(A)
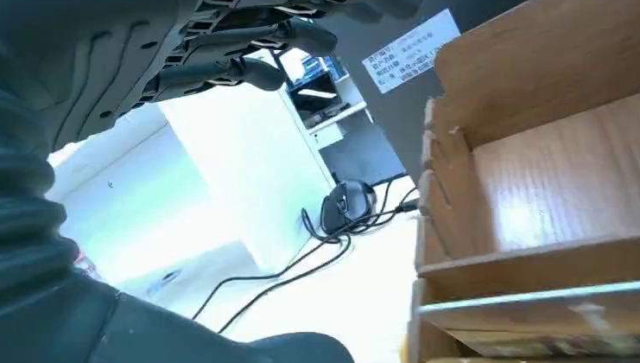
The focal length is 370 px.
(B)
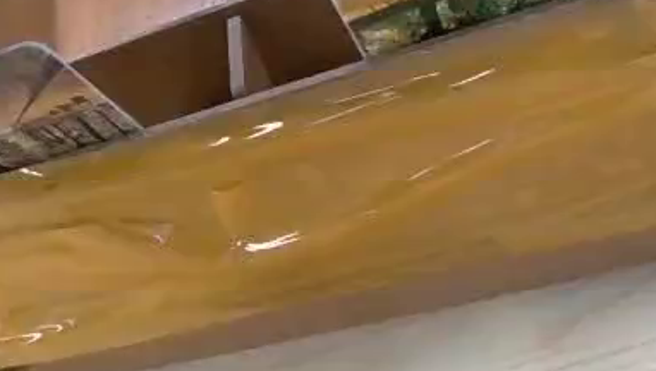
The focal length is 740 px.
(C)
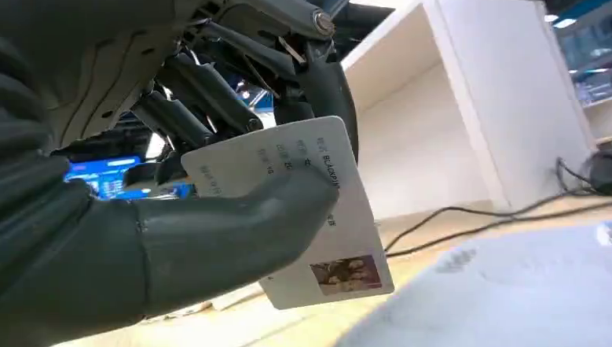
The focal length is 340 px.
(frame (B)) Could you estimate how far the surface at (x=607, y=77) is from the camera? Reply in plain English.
The depth is 5.6 in.
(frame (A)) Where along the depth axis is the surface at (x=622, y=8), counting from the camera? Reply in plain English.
About 5.7 in from the camera.
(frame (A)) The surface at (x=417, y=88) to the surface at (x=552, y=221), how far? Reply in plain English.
Approximately 5.2 in.
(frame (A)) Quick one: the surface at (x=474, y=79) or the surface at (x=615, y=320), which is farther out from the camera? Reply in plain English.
It would be the surface at (x=474, y=79).
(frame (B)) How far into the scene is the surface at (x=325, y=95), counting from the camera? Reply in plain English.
Roughly 5.8 in.
